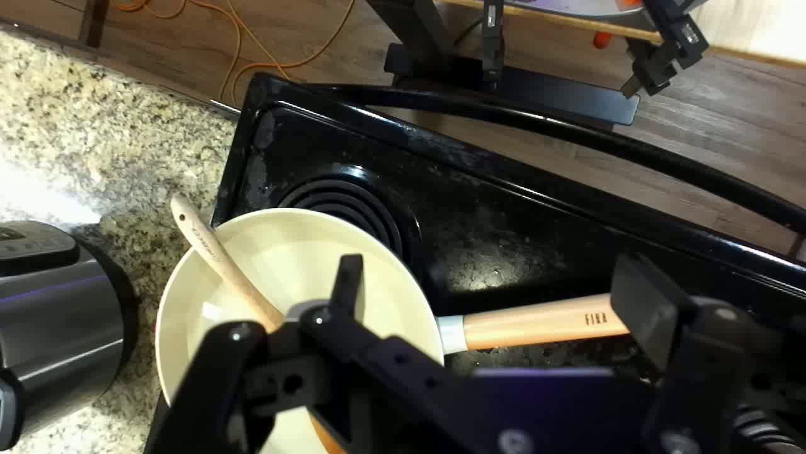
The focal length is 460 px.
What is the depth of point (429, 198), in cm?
45.2
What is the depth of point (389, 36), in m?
1.35
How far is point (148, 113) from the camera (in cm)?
57.3
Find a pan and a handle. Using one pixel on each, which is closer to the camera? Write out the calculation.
Pan: pixel (286, 243), depth ≈ 46.6 cm
Handle: pixel (575, 319), depth ≈ 39.3 cm
Depths: 39.3 < 46.6
Closer: handle
